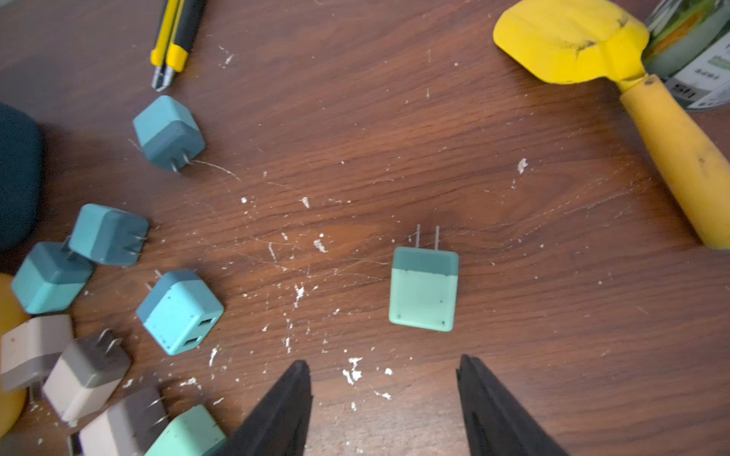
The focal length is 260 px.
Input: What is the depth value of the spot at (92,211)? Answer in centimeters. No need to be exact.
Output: From the lens, the spot at (92,211) is about 22 centimeters away.
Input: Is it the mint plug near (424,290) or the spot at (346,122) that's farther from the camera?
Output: Of the mint plug near (424,290) and the spot at (346,122), the one with the larger depth is the spot at (346,122).
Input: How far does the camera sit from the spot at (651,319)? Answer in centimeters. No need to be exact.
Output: The camera sees the spot at (651,319) at a depth of 16 centimeters.
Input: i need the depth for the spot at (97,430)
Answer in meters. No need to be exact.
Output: The spot at (97,430) appears at a camera distance of 0.19 meters.
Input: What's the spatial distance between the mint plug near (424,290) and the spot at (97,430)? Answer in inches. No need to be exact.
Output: The distance of the mint plug near (424,290) from the spot at (97,430) is about 10 inches.
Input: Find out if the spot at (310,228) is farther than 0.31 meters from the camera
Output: No
